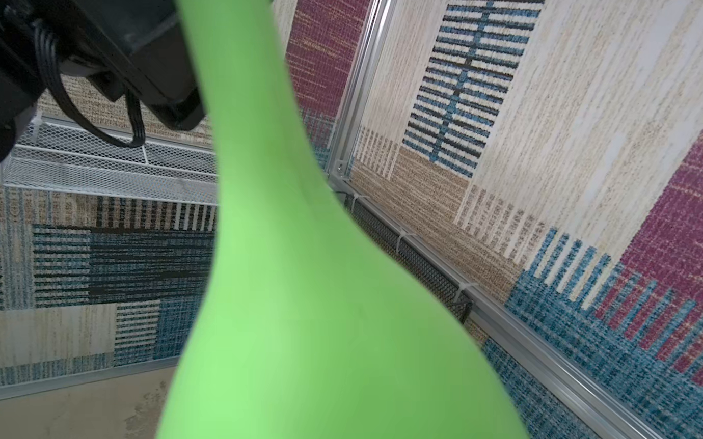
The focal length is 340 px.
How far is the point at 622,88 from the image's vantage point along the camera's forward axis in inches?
13.92

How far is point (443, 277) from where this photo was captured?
0.476m

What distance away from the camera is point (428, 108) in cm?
56.4

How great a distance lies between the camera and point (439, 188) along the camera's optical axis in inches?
21.28

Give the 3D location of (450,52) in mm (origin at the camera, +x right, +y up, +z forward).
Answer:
(150, 233, 533)

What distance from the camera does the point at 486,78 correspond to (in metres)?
0.482

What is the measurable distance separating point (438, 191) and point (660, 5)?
0.298m

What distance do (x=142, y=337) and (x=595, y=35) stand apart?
845mm

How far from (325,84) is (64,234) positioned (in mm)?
491

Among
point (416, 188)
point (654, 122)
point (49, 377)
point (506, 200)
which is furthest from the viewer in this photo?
point (49, 377)

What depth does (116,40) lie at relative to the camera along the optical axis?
0.398 feet

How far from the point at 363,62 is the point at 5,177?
21.69 inches

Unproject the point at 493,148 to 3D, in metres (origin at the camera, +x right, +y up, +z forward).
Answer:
(0.192, 0.087, 0.467)

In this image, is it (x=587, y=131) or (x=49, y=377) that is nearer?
(x=587, y=131)

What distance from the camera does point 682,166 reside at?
314 millimetres

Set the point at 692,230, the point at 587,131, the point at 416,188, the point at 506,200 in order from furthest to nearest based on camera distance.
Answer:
1. the point at 416,188
2. the point at 506,200
3. the point at 587,131
4. the point at 692,230

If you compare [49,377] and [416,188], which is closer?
[416,188]

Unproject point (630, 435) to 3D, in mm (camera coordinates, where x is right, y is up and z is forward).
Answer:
(255, -185, 296)

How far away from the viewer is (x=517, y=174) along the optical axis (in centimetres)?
43.9

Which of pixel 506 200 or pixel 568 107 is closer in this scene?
pixel 568 107

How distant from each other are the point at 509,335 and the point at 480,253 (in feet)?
0.382

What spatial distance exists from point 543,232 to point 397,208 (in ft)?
0.827

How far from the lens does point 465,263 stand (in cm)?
49.9
